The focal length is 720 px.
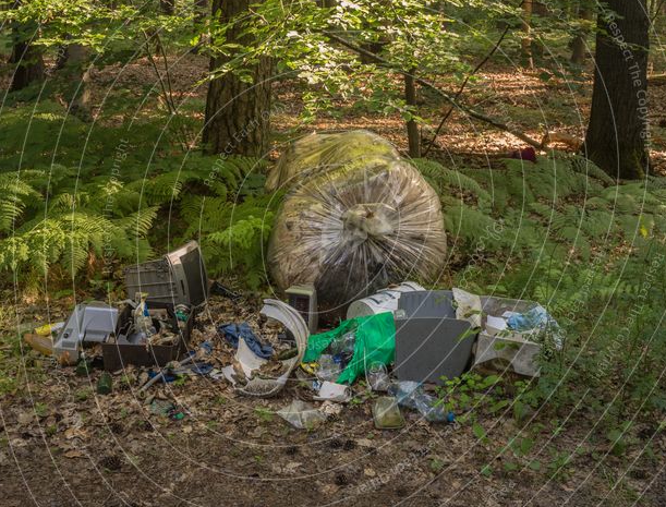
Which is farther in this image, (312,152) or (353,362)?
(312,152)

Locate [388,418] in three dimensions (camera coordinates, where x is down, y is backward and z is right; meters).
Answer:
(1.03, -4.51, 0.35)

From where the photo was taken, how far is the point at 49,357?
207 inches

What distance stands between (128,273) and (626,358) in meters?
3.75

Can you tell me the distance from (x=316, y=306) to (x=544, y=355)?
6.22 feet

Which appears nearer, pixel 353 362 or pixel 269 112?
pixel 353 362

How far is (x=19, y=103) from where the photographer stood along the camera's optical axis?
9.28 metres

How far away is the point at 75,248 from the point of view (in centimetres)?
563

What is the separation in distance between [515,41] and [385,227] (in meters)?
3.18

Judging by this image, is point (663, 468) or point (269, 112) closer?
point (663, 468)

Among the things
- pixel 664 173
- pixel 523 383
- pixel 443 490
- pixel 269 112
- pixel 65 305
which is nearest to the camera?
pixel 443 490

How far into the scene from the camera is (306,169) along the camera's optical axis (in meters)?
6.43

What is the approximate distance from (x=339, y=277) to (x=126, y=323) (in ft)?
5.59

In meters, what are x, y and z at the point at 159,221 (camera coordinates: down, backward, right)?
(-0.31, -7.19, -1.73)

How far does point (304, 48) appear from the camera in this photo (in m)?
5.46

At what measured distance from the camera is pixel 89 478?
394cm

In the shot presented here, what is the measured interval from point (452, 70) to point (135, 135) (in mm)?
3526

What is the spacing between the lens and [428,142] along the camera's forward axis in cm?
1039

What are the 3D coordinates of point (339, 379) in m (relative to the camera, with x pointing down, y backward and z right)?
(0.87, -4.95, 0.04)

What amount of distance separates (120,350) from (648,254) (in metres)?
4.09

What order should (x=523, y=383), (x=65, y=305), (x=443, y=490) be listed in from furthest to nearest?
(x=65, y=305)
(x=523, y=383)
(x=443, y=490)

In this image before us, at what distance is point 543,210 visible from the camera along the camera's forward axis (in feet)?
22.1

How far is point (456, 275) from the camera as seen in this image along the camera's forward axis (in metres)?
6.47
